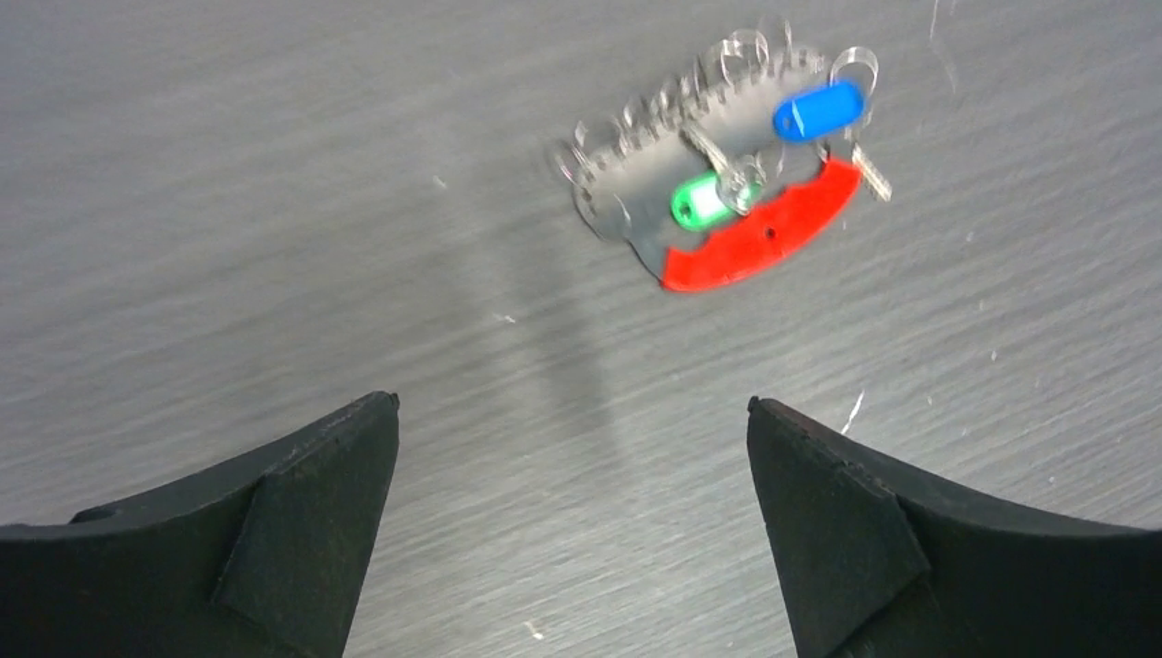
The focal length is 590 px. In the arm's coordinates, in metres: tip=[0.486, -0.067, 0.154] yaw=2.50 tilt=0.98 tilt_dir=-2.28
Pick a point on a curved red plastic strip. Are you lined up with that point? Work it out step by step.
Curved red plastic strip: pixel (744, 247)
Spot straight below the gripper: (549, 399)
Offset right in the image ≈ 0.093 m
Offset up in the image ≈ 0.073 m
Image right, in the arm's axes = (cos(yaw), sin(yaw)) = (cos(2.50), sin(2.50)) = (-0.801, 0.598)
Image up, in the arm's axes = (-sin(yaw), cos(yaw)) = (-0.598, -0.801)
Move = offset right · image right + offset up · image up = 0.093 · (-0.801, 0.598) + 0.073 · (-0.598, -0.801) = (-0.118, -0.003) m
Goal = tip + move = (0.486, -0.067) + (-0.118, -0.003) = (0.368, -0.070) m
Length of the move = √((-0.118)² + (-0.003)²) = 0.118 m
Lined up (within 0.02 m)? 0.118 ≥ 0.02, so no
